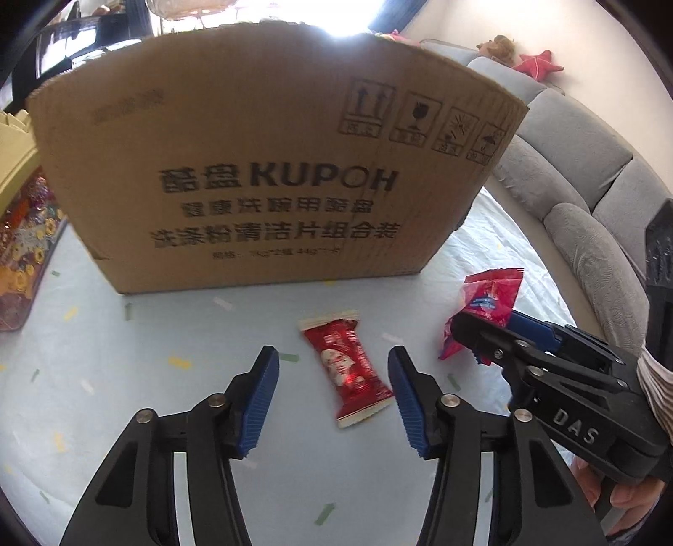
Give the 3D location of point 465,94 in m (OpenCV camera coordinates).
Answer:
(0.053, -0.076, 0.071)

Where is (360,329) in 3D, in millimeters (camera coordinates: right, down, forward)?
(17, 28, 162)

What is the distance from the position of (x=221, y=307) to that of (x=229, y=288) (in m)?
0.01

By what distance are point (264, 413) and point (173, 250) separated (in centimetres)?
9.4

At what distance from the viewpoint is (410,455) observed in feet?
0.39

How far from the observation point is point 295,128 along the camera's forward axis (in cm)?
8.0

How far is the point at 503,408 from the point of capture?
0.14 metres

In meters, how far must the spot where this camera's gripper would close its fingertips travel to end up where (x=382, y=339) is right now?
0.04

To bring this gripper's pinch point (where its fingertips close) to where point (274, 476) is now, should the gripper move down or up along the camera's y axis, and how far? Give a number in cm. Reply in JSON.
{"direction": "down", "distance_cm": 6.2}

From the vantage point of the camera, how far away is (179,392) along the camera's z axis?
0.12m

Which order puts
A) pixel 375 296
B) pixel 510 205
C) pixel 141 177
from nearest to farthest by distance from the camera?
pixel 141 177 → pixel 375 296 → pixel 510 205

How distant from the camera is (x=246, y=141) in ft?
0.26

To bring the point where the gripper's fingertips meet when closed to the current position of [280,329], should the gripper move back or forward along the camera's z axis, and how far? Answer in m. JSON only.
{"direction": "forward", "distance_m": 0.022}

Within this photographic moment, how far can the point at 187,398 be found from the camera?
116mm

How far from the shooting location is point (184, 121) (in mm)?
64

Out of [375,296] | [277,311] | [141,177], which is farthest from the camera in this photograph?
[375,296]

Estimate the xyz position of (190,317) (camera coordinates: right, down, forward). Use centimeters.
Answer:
(-8.9, 2.0, 14.3)

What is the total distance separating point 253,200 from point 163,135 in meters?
0.05

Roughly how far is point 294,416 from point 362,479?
5.2cm

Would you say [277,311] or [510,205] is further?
[510,205]

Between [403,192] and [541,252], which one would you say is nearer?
[403,192]

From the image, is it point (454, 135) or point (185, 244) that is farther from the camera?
point (185, 244)

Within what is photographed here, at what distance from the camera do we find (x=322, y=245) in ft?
0.46

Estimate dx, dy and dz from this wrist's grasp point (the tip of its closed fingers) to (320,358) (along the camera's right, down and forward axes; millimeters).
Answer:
(-7, 7, 16)

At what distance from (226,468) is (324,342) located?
9.0 centimetres

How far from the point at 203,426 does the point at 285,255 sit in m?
0.10

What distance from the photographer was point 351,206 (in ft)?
0.39
